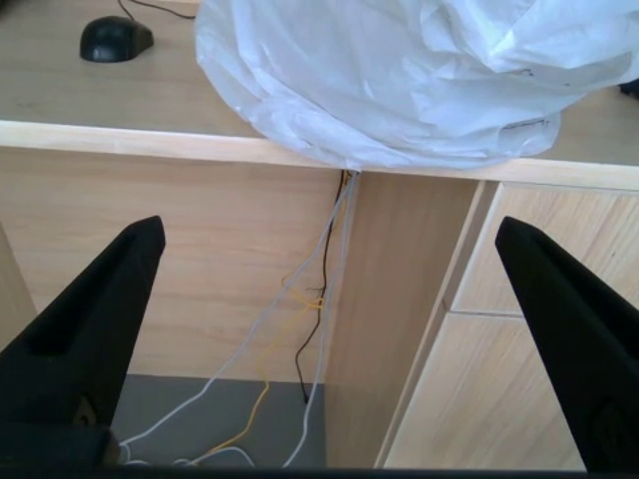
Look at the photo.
Input: Depth-wise, the black mouse at (116, 37) or the white shopping bag at (435, 67): which comes first?
Output: white shopping bag
Input: Depth-wise, the surface at (143, 359) or the surface at (28, 272): which comes first?
Output: surface at (28, 272)
Input: Depth-wise, the surface at (607, 169) or the surface at (171, 431): which comes first?
Output: surface at (607, 169)
Input: Depth-wise, the surface at (37, 300) or the surface at (354, 152): which comes first?
Output: surface at (354, 152)
